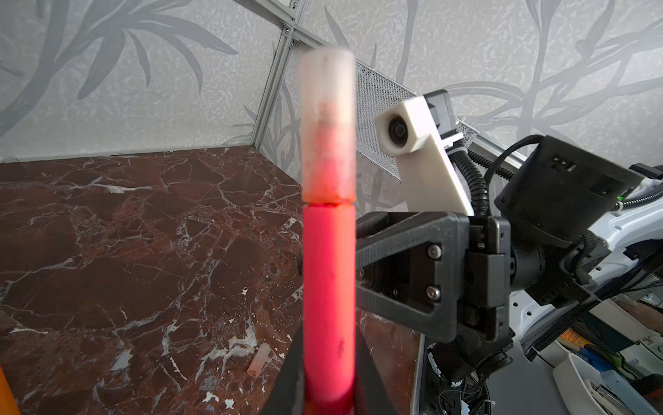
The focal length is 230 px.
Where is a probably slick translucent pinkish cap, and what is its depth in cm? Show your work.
Pixel: (328, 70)
Opposite edges: (301, 125), (355, 125)
Size in pixels = 355 - 301 = 54 px
True size ≈ 1.3 cm
Depth = focal length * true size / size in pixels = 230 * 1.3 / 54 = 5.5 cm
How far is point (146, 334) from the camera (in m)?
0.279
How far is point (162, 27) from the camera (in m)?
0.469
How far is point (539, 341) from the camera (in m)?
0.589
